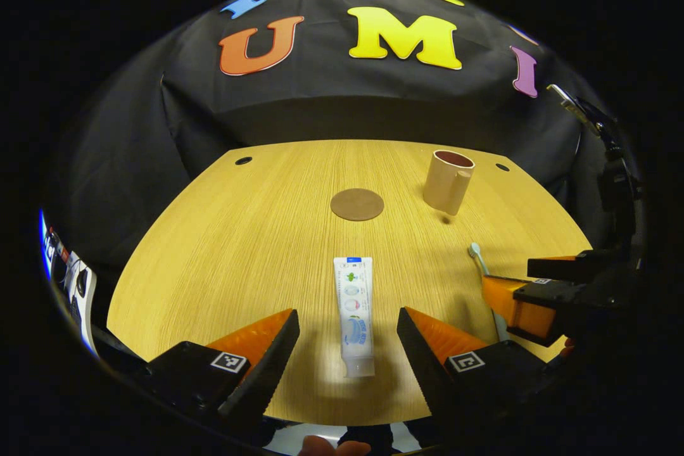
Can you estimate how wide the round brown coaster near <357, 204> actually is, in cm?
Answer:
My estimate is 8.4 centimeters.
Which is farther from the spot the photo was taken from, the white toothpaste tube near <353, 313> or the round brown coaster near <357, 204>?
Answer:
I think the round brown coaster.
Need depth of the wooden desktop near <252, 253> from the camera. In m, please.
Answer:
It's about 0.237 meters away.
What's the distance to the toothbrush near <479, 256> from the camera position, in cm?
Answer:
The toothbrush near <479, 256> sits about 22.4 centimeters away.
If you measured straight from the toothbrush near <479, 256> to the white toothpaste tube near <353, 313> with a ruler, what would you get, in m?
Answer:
0.181 meters or so.
